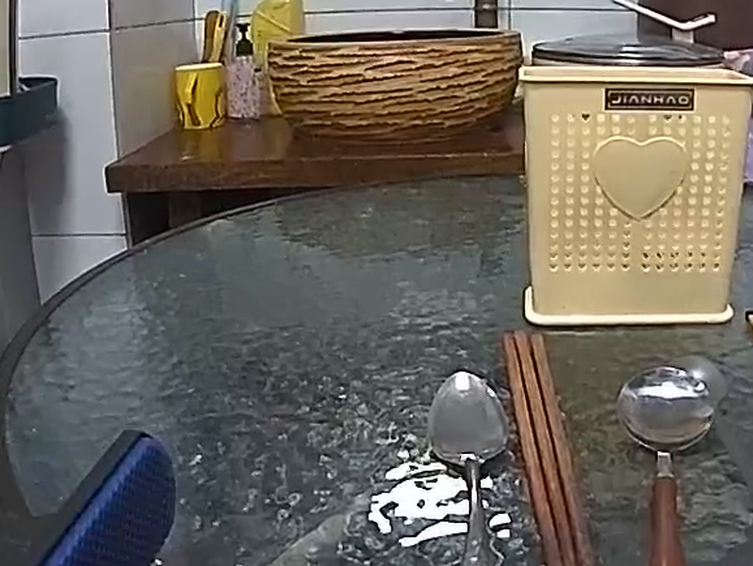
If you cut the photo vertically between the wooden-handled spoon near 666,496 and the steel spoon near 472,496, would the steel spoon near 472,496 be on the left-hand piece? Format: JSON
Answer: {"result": "yes"}
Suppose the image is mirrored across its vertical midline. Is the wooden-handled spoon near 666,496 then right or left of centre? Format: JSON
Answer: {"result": "left"}
